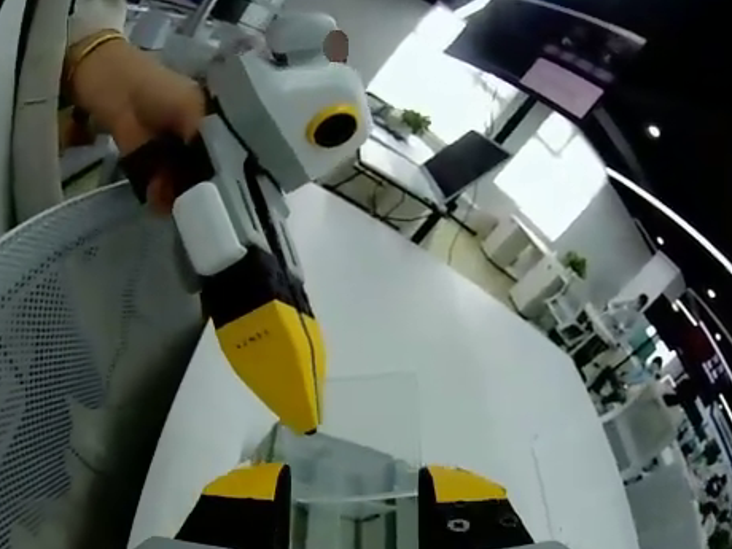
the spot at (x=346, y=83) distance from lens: 13.7cm.
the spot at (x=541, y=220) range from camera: 488.8cm.
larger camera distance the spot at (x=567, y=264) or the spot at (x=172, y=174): The spot at (x=567, y=264).
